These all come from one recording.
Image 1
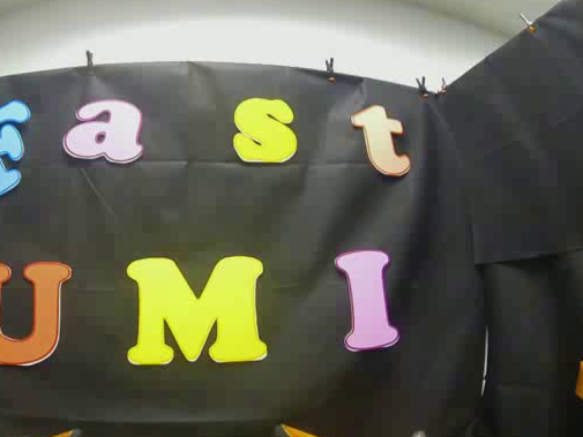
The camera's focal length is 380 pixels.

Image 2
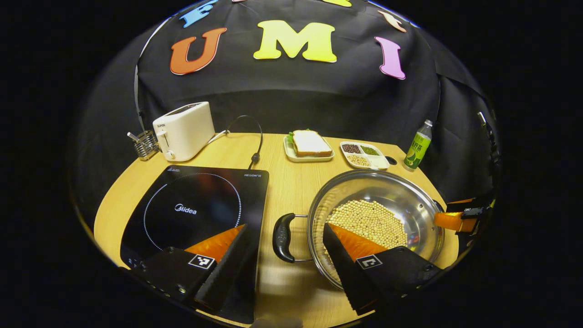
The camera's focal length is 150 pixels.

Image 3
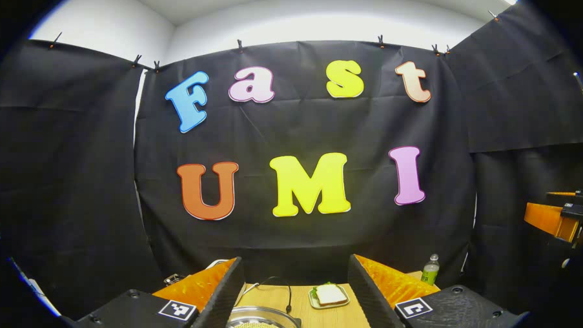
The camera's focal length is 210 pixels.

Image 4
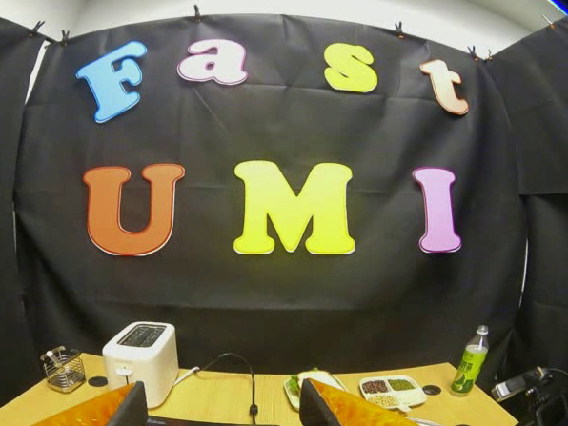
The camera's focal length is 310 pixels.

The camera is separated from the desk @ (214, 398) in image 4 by 54.6 centimeters.
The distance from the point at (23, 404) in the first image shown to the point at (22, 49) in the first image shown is 155.4 centimeters.
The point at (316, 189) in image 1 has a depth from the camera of 103.1 centimeters.
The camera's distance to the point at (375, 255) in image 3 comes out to 80.5 centimeters.
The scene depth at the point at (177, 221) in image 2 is 16.1 centimeters.
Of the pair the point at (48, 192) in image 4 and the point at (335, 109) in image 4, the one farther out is the point at (335, 109) in image 4.
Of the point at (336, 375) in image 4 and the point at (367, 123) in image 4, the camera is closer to the point at (336, 375) in image 4.
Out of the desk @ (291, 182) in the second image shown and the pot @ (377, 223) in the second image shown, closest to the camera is the pot.
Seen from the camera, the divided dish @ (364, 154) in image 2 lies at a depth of 41.1 centimeters.
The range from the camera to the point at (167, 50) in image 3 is 115.8 centimeters.
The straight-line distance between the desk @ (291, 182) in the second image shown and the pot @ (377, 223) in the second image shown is 21.2 centimeters.
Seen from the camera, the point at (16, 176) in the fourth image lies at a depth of 67.7 centimeters.
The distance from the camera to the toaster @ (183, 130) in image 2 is 31.4 centimeters.
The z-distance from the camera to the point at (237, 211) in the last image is 83.5 centimeters.
